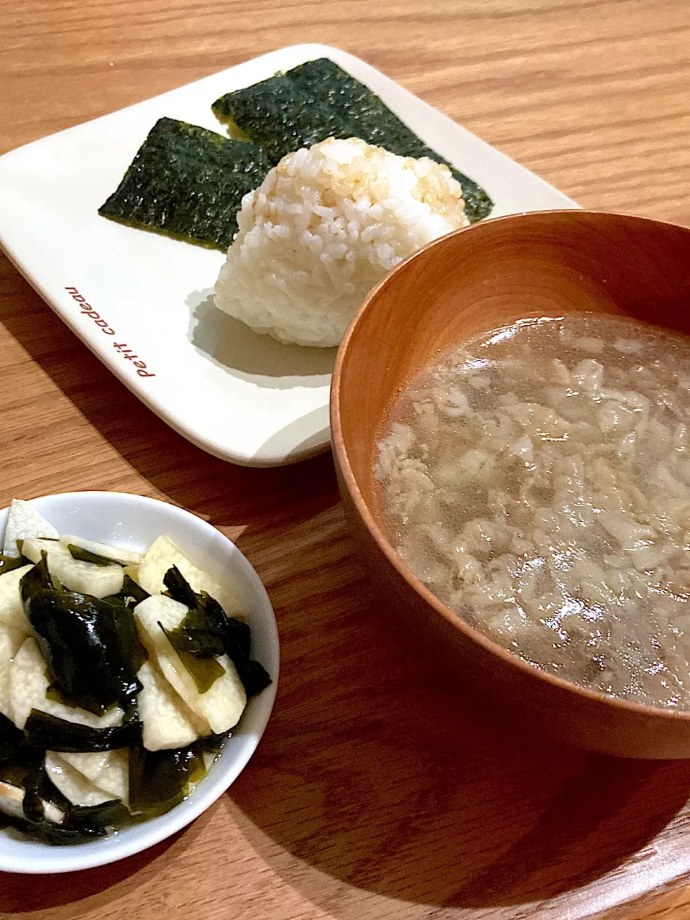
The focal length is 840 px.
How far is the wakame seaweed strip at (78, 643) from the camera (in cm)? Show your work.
Edges: (85, 594), (85, 710)
Real size ~ 2.3 cm
Apparent size = 710 - 594 = 116 px
Distance = focal length * real size / apparent size = 840 * 2.3 / 116 = 16.7 cm
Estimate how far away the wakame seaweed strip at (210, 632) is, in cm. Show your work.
Edges: (167, 594), (270, 677)
Real size ~ 2.9 cm
Apparent size = sqrt((270 - 167)**2 + (677 - 594)**2) = 132 px
Distance = focal length * real size / apparent size = 840 * 2.9 / 132 = 18.5 cm
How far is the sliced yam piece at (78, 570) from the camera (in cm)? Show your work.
Edges: (22, 548), (121, 588)
Real size ~ 2.3 cm
Apparent size = sqrt((121 - 22)**2 + (588 - 548)**2) = 107 px
Distance = focal length * real size / apparent size = 840 * 2.3 / 107 = 18.1 cm
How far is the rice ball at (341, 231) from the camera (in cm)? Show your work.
Edges: (245, 325), (426, 157)
Real size ~ 7.5 cm
Apparent size = sqrt((426 - 245)**2 + (325 - 157)**2) = 247 px
Distance = focal length * real size / apparent size = 840 * 7.5 / 247 = 25.5 cm
